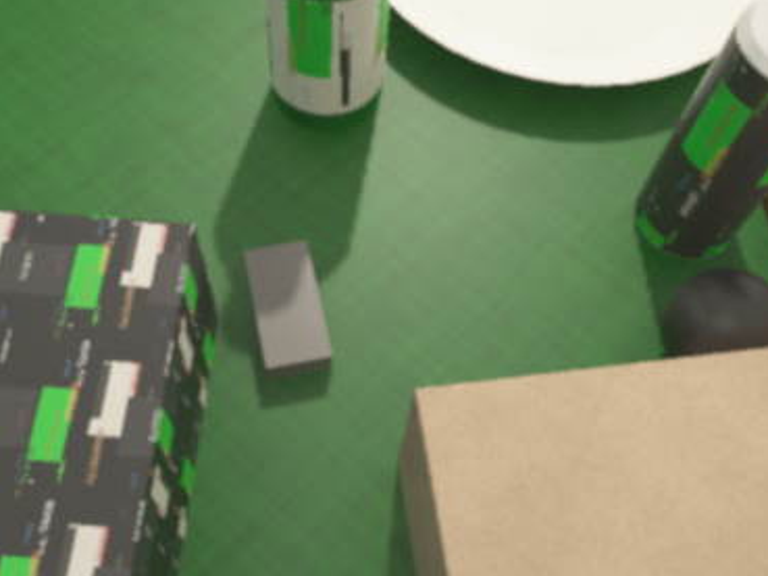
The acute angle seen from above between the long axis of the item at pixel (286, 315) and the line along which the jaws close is 76°.
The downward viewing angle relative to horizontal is 61°.
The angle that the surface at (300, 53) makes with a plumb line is 0°.
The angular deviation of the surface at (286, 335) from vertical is 90°.
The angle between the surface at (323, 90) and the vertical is 0°.
